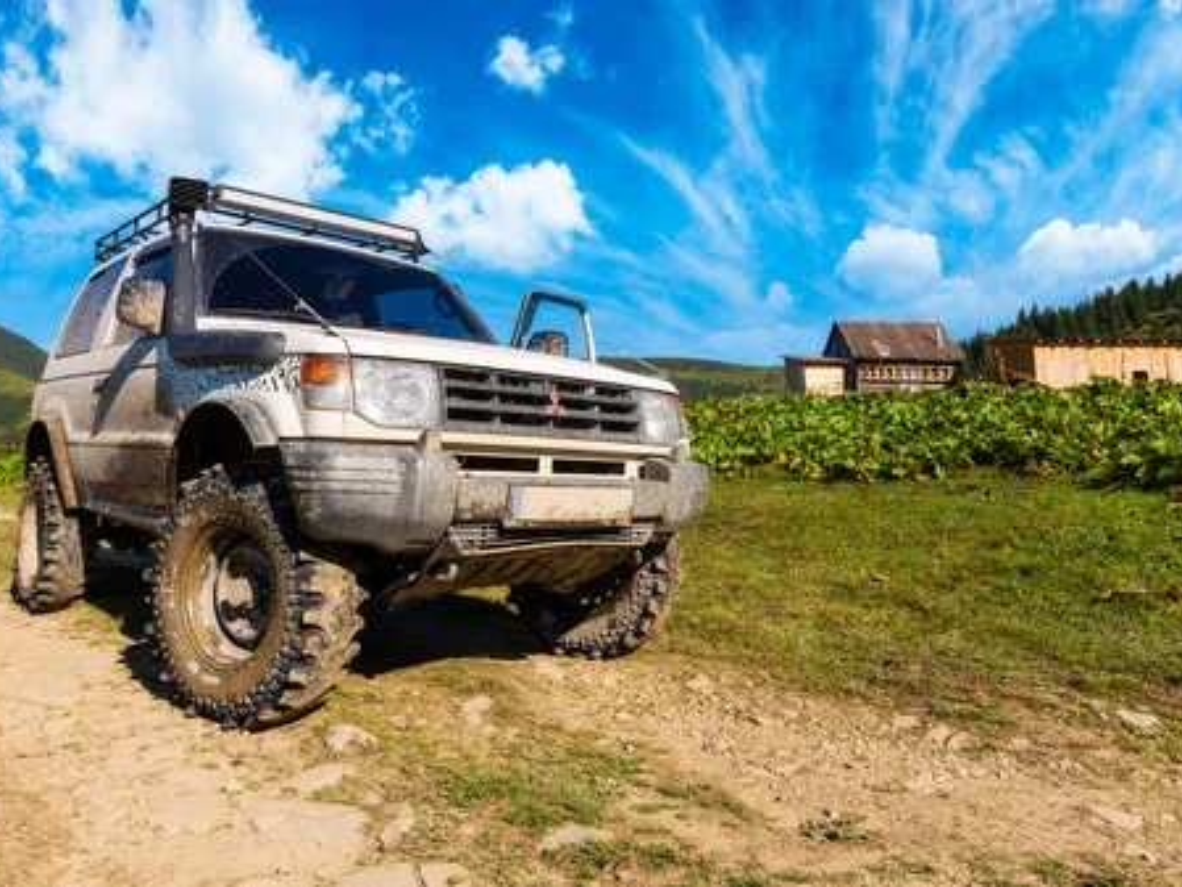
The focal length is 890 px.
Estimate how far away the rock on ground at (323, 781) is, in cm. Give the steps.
Endpoints: (290, 790), (350, 764)
True size ≈ 24.4 cm
Size in pixels = √((350 − 290)² + (790 − 764)²) = 65 px
Distance = focal length × true size ÷ size in pixels = 890 × 24.4 ÷ 65 = 334.1 cm
